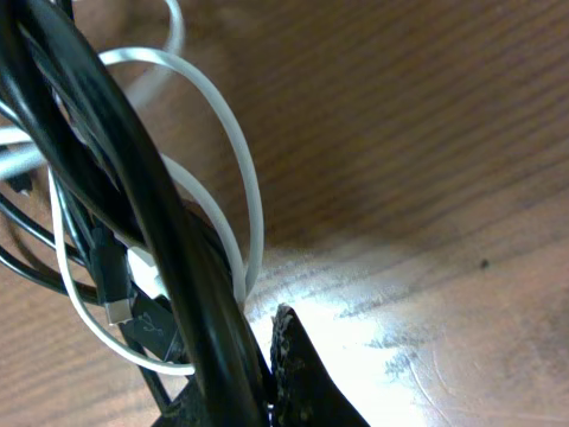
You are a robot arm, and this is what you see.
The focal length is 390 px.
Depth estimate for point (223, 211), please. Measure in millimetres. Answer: 143
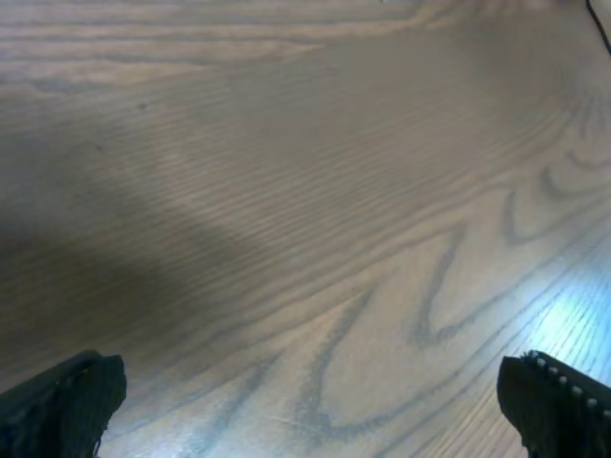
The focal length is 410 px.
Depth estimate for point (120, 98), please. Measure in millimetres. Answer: 242
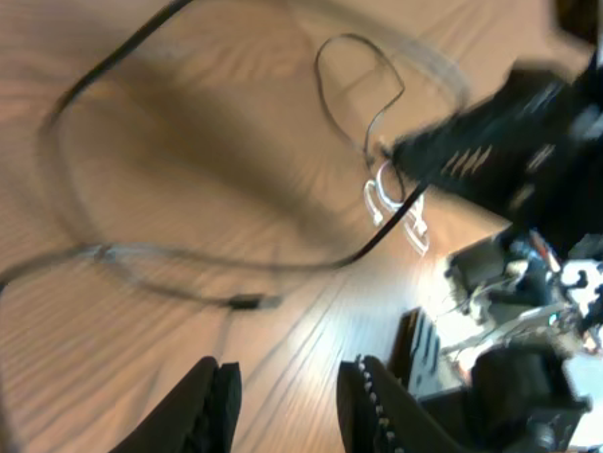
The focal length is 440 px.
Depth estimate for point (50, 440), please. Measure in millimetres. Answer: 208
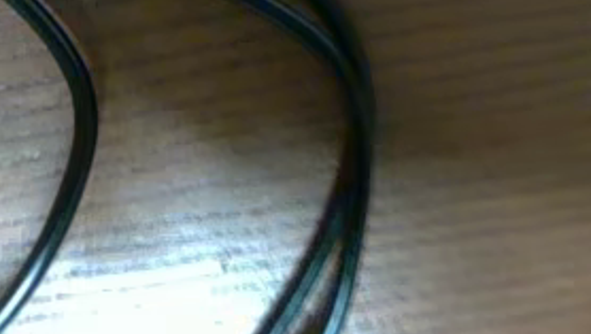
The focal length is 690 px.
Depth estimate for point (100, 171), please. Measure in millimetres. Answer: 140
